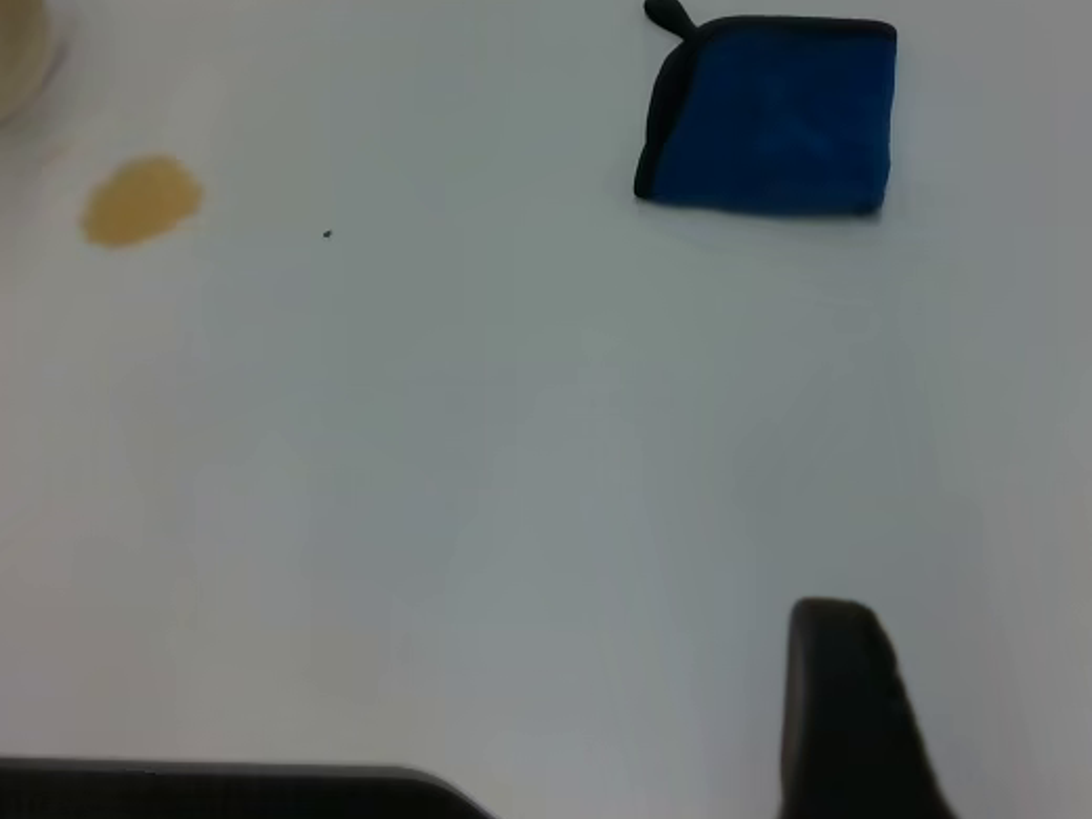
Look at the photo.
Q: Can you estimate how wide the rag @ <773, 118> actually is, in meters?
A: I'd put it at 0.112 m.
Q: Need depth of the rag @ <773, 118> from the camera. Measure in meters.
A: Around 0.595 m.
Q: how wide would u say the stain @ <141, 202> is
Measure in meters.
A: The stain @ <141, 202>: about 0.057 m.
